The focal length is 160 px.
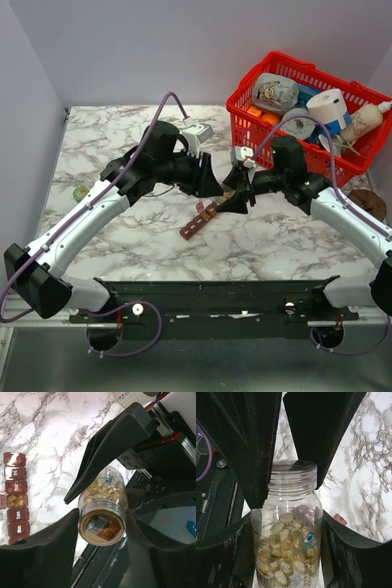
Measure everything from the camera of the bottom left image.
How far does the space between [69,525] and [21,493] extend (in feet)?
0.890

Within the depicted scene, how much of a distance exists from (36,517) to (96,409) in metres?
0.343

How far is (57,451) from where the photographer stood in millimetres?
409

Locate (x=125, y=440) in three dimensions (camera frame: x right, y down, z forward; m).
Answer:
(0.020, -0.035, 0.112)

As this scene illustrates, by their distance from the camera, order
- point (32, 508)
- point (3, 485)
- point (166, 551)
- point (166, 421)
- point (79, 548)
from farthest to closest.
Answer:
point (79, 548) → point (32, 508) → point (3, 485) → point (166, 421) → point (166, 551)

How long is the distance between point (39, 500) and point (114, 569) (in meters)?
0.288

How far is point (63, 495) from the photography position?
0.407 metres

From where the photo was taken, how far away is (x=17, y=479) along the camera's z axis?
0.339 metres

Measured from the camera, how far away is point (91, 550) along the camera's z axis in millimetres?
435

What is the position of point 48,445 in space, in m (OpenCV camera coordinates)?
(-0.119, -0.108, 0.399)

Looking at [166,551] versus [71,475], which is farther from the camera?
[71,475]

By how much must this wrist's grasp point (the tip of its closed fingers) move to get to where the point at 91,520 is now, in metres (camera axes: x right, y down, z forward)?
(-0.009, 0.004, -0.019)

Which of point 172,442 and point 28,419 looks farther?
point 28,419

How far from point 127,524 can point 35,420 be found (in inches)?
14.65

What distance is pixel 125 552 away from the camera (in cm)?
48.0

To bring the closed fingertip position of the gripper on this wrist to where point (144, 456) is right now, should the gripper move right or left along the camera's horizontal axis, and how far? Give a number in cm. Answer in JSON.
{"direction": "right", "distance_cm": 4.0}

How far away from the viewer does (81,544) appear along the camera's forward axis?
41.8cm

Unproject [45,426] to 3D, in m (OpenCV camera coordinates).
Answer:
(-0.127, -0.155, 0.399)

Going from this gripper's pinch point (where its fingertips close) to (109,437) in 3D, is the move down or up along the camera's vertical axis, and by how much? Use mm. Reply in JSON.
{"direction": "up", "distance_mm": 59}

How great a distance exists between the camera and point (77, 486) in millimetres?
160

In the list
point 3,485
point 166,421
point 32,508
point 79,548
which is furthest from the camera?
point 79,548

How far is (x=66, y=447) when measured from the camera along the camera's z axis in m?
0.421

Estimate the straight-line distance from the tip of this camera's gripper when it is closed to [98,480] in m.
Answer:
0.033

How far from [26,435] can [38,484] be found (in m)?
0.114

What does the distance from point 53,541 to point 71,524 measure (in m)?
0.035

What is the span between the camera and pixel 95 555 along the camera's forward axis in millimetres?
438

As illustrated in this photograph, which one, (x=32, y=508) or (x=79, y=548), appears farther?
(x=79, y=548)
